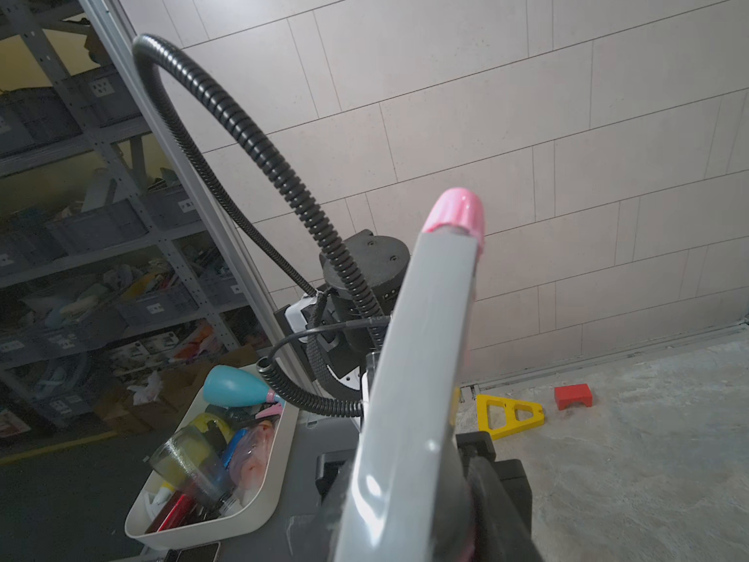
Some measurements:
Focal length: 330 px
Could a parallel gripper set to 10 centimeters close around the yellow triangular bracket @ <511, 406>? yep
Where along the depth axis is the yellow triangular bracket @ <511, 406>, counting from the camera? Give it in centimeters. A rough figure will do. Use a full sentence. From the lens, the yellow triangular bracket @ <511, 406> is about 65 centimeters away.
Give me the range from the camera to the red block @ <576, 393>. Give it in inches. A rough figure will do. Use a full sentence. The camera sees the red block @ <576, 393> at a depth of 25 inches.
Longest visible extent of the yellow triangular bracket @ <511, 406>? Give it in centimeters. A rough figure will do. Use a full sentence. End to end, the yellow triangular bracket @ <511, 406> spans about 12 centimeters.
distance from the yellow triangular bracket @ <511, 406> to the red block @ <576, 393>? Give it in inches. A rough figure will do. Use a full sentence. The red block @ <576, 393> lies at a distance from the yellow triangular bracket @ <511, 406> of about 5 inches.
